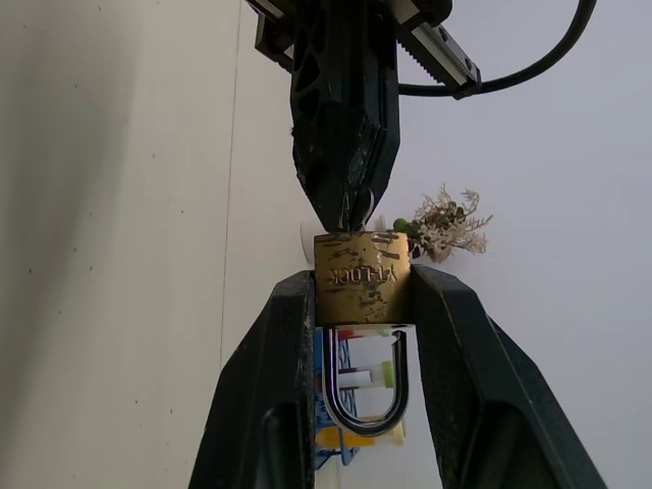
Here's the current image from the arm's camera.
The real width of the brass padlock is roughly 23 millimetres.
